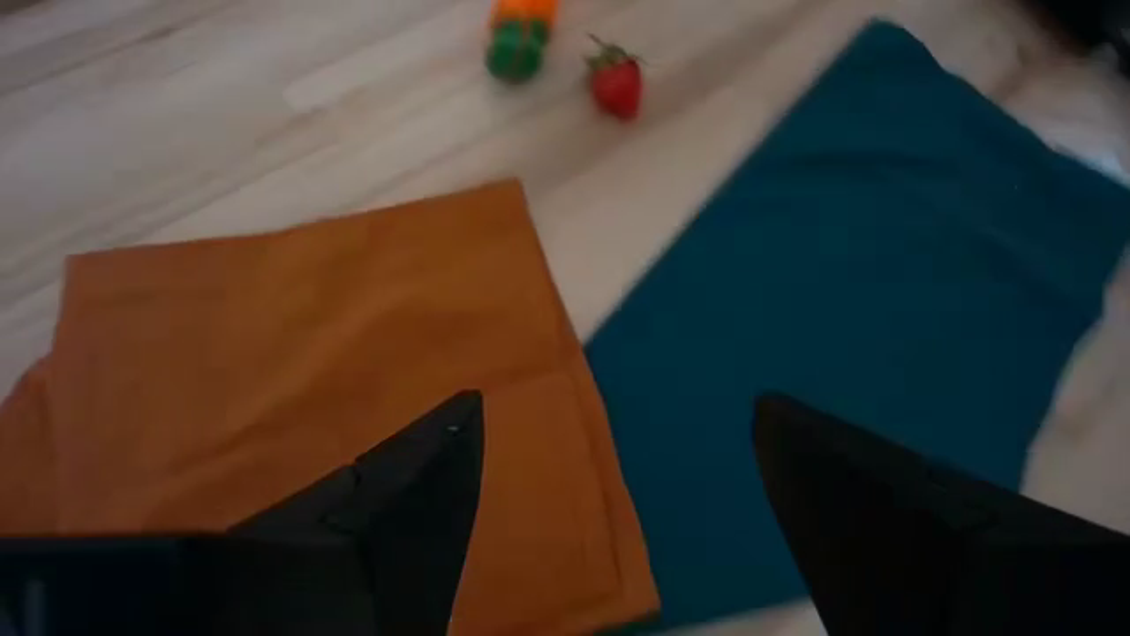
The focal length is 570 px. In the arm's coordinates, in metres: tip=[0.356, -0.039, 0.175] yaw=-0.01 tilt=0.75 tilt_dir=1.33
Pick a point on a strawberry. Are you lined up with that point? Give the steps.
Strawberry: pixel (613, 64)
Going straight down, the gripper lands at: (516, 496)
Gap right in the image ~ 0.048 m
Gap up in the image ~ 0.243 m
Image right, in the arm's axes = (cos(yaw), sin(yaw)) = (cos(-0.01), sin(-0.01)) = (1.000, -0.010)
Image up, in the arm's axes = (-sin(yaw), cos(yaw)) = (0.010, 1.000)
Move = gap right * image right + gap up * image up = 0.048 * (1.000, -0.010) + 0.243 * (0.010, 1.000) = (0.050, 0.243) m
Target = tip + move = (0.356, -0.039) + (0.050, 0.243) = (0.406, 0.204) m
Distance to move = sqrt(0.050**2 + 0.243**2) = 0.248 m
Lined up (within 0.02 m)? 0.248 >= 0.02, so no
